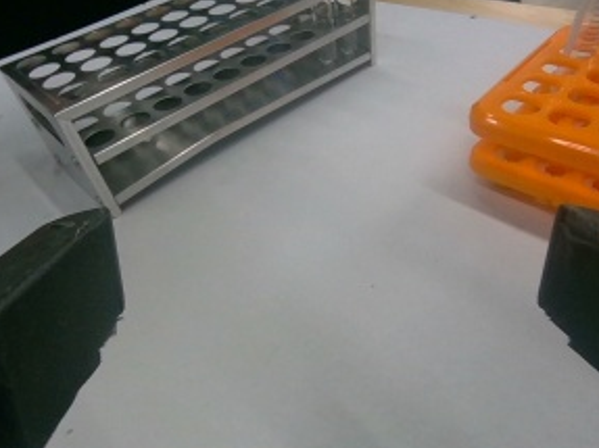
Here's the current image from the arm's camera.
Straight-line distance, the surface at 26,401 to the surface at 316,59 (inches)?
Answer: They're about 12.7 in apart.
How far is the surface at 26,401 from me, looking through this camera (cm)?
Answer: Depth: 6.3 cm.
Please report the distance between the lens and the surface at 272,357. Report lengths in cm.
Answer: Somewhere near 19.3 cm.
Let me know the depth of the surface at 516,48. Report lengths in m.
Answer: I'd say 0.366 m.
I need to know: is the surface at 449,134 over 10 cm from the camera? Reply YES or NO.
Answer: YES
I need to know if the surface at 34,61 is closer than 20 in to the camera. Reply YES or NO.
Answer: YES
